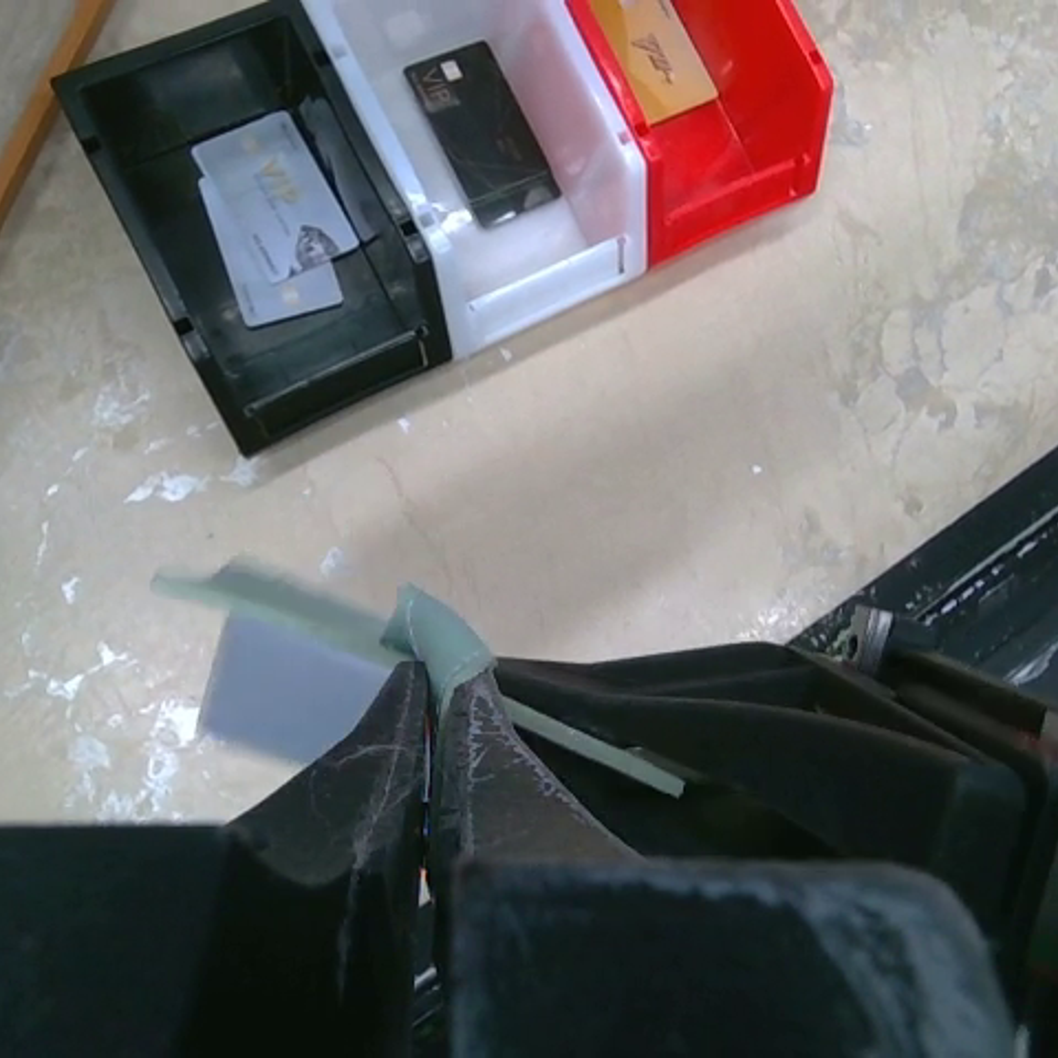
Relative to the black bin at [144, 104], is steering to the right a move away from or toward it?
away from
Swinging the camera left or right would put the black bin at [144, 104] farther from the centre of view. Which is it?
right
